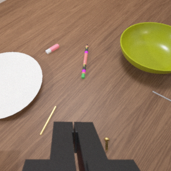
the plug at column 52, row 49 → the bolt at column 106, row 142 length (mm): 317
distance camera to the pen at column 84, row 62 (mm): 450
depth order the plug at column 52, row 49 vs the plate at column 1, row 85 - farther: plug
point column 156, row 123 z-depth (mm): 367
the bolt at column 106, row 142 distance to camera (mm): 329
